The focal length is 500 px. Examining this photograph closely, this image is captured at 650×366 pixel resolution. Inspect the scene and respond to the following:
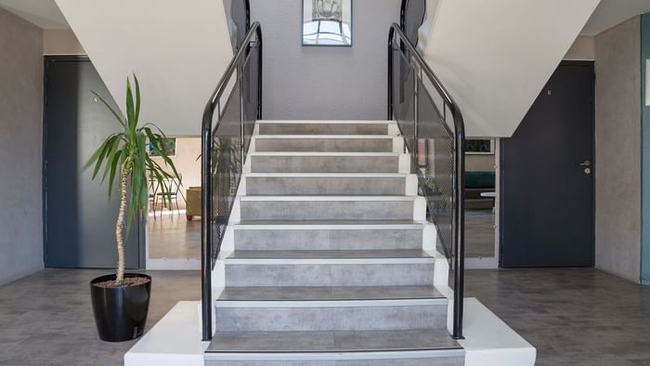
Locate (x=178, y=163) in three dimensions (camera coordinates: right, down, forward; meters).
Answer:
(-1.39, -0.18, 4.76)

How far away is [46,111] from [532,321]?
5410 millimetres

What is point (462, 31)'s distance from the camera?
4.00 metres

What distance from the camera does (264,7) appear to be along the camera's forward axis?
591cm

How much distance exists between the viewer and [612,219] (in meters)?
5.54

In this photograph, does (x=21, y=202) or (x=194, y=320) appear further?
(x=21, y=202)

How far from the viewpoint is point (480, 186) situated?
5801 mm

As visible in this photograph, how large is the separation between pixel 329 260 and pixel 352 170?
4.13 feet

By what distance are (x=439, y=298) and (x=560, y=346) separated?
103 centimetres

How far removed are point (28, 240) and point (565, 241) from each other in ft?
19.7

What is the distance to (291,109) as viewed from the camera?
5949 millimetres

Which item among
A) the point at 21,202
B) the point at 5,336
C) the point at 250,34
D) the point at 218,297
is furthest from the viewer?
the point at 21,202

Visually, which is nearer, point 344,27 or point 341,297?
point 341,297

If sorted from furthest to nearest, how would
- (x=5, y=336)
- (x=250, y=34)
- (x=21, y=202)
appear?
(x=21, y=202), (x=250, y=34), (x=5, y=336)

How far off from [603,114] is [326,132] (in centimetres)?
326

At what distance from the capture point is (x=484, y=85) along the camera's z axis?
4523 mm

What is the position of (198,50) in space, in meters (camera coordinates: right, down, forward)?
(-1.08, -1.12, 4.26)

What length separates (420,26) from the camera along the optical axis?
4.57 m

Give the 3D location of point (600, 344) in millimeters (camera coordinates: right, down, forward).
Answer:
(1806, 1057, 3289)

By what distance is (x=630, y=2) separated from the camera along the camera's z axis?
4.70m

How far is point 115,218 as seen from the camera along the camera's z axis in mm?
5707

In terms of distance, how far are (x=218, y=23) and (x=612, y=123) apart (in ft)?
14.2

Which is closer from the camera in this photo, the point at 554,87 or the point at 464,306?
the point at 464,306
